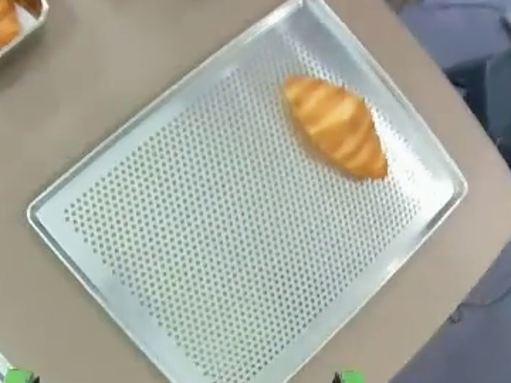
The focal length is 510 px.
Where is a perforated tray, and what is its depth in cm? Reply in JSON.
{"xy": [222, 244], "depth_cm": 51.8}
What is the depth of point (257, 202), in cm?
52.5
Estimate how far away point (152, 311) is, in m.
0.51
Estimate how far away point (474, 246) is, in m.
0.56
